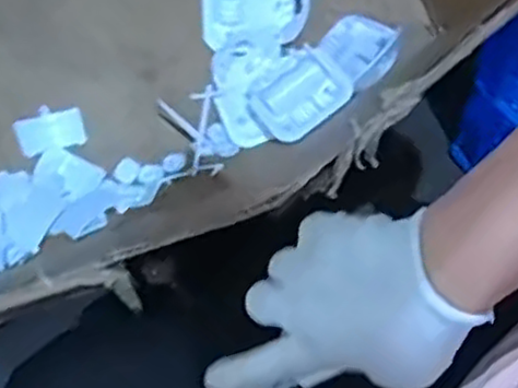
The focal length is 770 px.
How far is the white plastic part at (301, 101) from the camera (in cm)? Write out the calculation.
Opposite edges: (261, 128), (332, 62)
Real size ≈ 9.4 cm
Apparent size = √((332 − 261)² + (128 − 62)²) = 97 px
Distance = focal length × real size ÷ apparent size = 770 × 9.4 ÷ 97 = 74.6 cm
